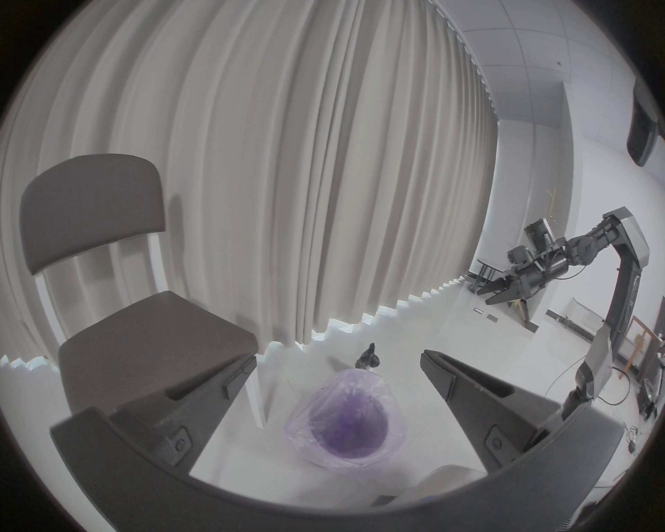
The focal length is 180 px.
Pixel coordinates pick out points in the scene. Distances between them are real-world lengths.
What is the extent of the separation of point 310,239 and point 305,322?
40.3 centimetres

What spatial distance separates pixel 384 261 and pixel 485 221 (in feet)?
8.380

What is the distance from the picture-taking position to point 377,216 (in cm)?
87.6

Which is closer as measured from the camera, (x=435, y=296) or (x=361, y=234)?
(x=361, y=234)

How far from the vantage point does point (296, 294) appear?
0.753m

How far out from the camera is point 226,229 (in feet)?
1.874

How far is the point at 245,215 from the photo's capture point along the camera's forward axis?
0.563 meters

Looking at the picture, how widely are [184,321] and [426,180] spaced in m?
1.337

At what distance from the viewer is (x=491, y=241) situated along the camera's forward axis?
2256mm

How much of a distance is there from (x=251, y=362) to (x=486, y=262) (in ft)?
8.818

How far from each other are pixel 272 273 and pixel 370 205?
0.575 m

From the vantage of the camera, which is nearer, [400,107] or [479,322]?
[400,107]

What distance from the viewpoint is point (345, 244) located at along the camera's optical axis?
0.868 meters

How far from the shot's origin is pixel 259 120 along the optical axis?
0.449m

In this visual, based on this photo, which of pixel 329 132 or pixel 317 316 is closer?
pixel 329 132

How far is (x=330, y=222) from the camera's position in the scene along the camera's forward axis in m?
0.784

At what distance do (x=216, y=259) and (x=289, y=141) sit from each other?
1.629 feet

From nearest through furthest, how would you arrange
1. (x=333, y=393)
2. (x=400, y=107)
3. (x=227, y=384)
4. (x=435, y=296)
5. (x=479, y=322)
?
(x=227, y=384)
(x=333, y=393)
(x=400, y=107)
(x=479, y=322)
(x=435, y=296)

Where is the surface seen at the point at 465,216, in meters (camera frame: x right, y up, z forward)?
(1.474, 0.552, 1.645)

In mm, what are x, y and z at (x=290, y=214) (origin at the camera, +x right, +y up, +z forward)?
(-150, 192, 629)

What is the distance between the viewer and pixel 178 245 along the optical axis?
0.497 metres

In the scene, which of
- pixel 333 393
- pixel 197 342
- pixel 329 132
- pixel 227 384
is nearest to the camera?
pixel 227 384

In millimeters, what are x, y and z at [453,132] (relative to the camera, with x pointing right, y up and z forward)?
(967, 1065, 1038)
